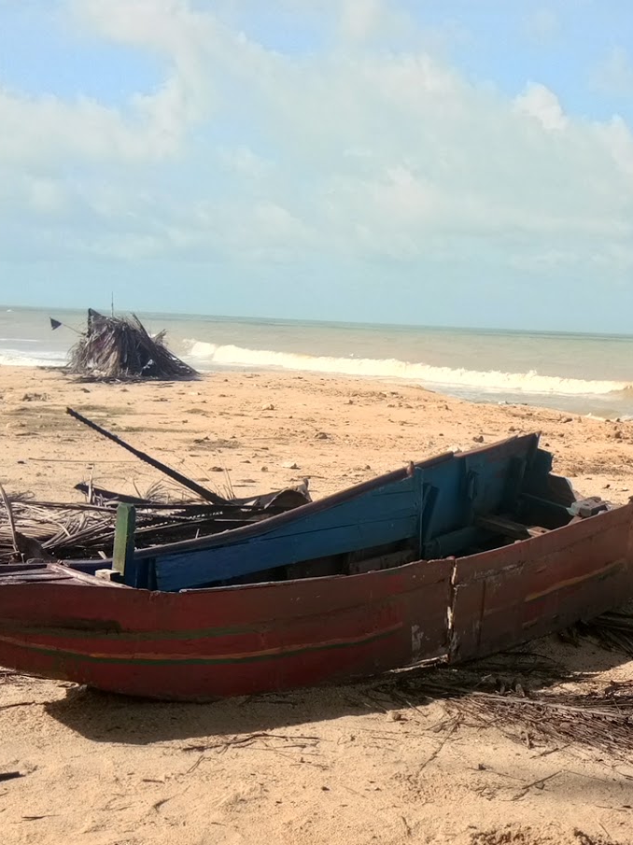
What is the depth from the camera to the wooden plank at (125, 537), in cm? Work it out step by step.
Edges: (126, 503), (121, 582)
Real span across the view ~ 33.8 cm
Apparent span = sqrt((126 - 121)**2 + (582 - 503)**2) = 79 px
Focal length ~ 950 px
Distance from the camera = focal length * real span / apparent span = 950 * 33.8 / 79 = 406.5 cm
